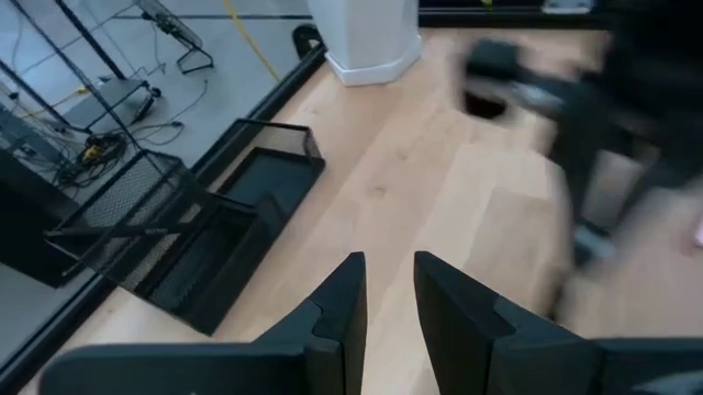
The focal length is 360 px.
Query: how much further forward from the gripper tips to the black organizer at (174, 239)
Use m. No need to be exact. Just the number.
Result: 0.20
Query: If I wanted my jaws lined up with the black organizer, how far would I slide sideways (m)? No need to be exact. Just the number. Positive means right.
Result: -0.18
